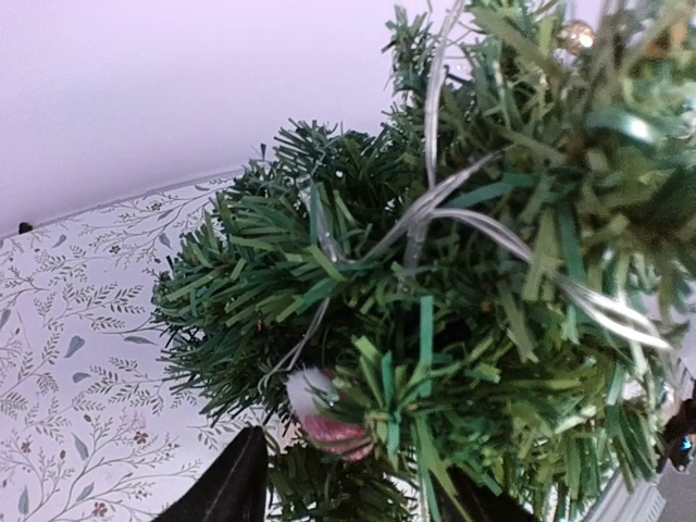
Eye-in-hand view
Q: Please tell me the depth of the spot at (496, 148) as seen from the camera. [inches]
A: 2.8 in.
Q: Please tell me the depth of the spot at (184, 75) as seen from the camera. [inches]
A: 16.5 in.
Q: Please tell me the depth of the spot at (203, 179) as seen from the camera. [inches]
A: 21.5 in.
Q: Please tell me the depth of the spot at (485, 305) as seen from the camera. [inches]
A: 3.0 in.
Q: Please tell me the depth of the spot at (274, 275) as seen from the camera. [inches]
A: 4.2 in.
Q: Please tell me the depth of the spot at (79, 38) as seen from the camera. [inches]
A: 11.7 in.
